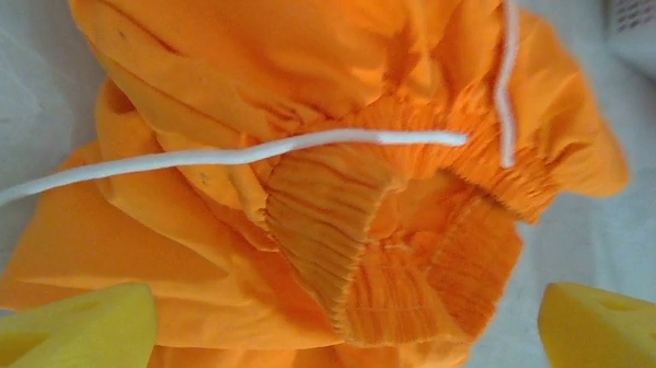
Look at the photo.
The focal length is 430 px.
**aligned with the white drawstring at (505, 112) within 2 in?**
no

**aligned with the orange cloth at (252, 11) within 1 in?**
no

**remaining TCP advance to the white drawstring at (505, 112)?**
15.5 cm

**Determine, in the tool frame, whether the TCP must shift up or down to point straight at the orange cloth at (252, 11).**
up

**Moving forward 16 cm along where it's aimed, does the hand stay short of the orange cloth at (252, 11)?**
no

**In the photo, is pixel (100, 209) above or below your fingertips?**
above

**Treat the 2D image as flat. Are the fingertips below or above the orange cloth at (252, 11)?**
below

